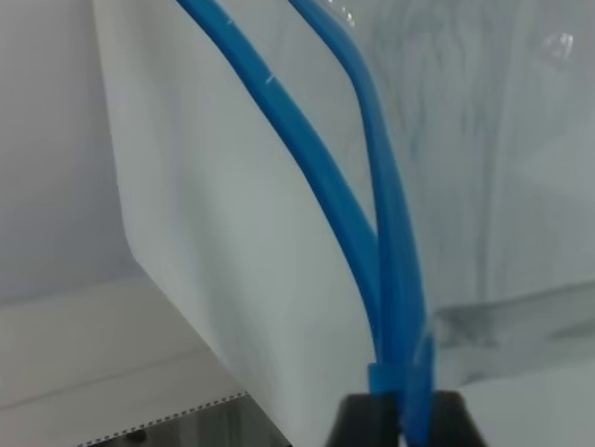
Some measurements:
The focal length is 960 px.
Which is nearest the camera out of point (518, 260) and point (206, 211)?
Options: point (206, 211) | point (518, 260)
point (518, 260)
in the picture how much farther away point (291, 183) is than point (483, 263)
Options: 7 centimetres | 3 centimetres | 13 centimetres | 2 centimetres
13 centimetres
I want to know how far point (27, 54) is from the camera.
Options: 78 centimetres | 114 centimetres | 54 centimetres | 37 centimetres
78 centimetres
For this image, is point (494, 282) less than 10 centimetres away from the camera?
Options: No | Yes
No
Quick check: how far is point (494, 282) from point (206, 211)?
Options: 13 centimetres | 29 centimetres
29 centimetres
